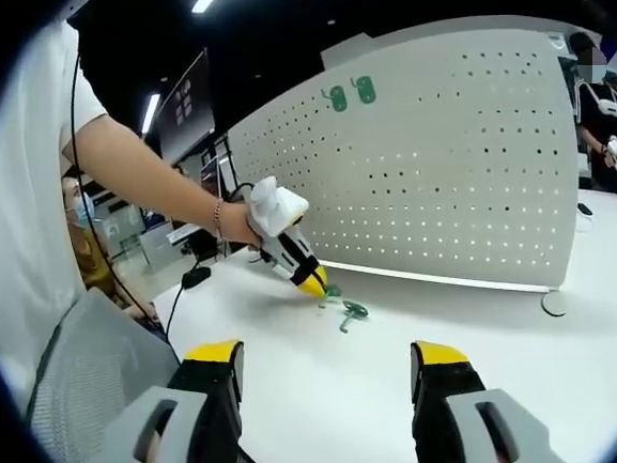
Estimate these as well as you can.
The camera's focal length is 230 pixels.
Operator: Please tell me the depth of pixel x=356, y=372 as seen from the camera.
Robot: 214 mm.
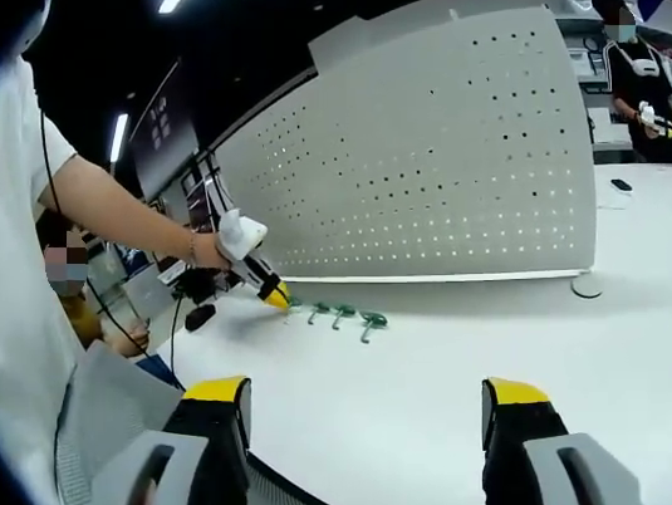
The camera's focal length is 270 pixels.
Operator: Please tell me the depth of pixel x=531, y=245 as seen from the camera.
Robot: 292 mm.
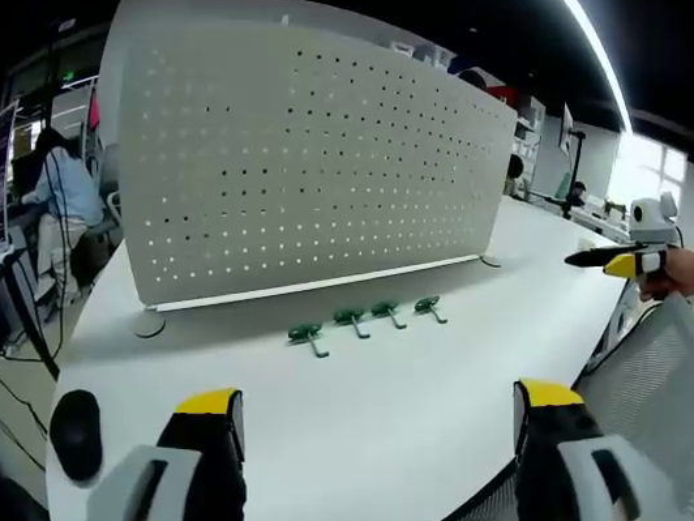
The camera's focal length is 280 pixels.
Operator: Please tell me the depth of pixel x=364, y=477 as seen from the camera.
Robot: 172 mm.
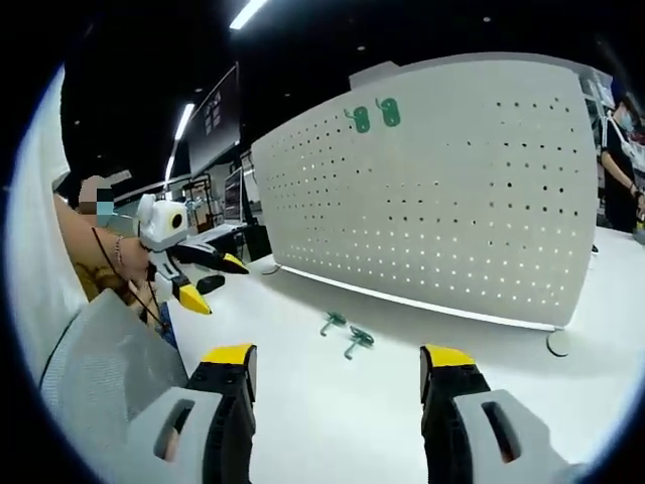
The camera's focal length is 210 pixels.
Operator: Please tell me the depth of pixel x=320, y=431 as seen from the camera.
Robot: 160 mm.
